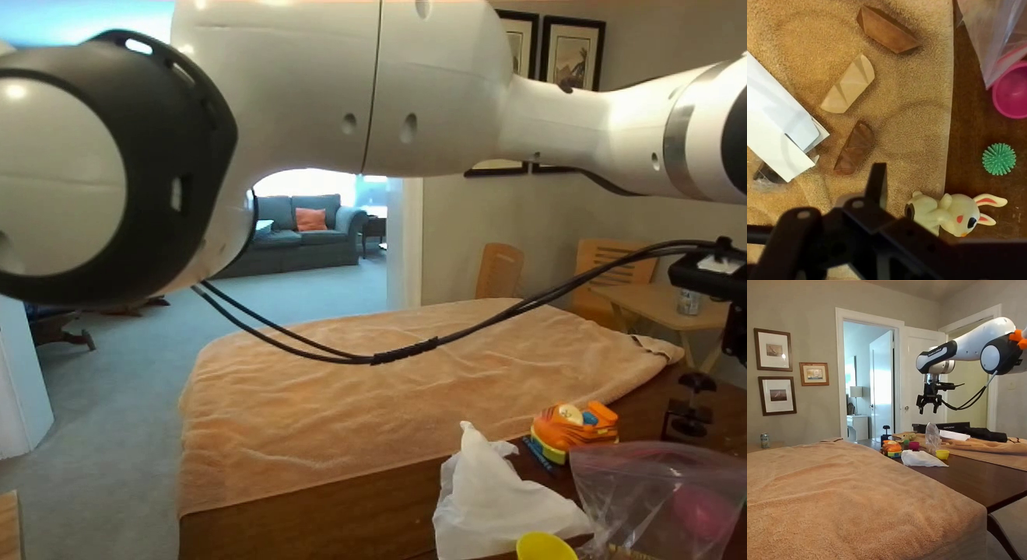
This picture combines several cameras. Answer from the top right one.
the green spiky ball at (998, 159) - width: 4.0 cm
